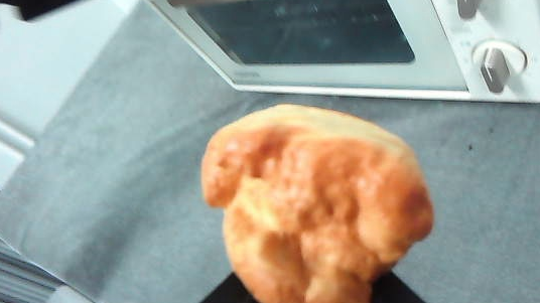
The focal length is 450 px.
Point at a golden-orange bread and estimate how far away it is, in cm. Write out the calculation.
Position in the image: (322, 193)
Edge pixels: (207, 148), (390, 267)
Size in pixels = sqrt((390 - 207)^2 + (267 - 148)^2) = 218 px
Physical size ≈ 4.4 cm
Distance from the camera = focal length * physical size / size in pixels = 450 * 4.4 / 218 = 9.1 cm
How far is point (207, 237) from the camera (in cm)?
48.9
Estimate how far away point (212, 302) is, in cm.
8.9
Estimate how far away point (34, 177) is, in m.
0.76
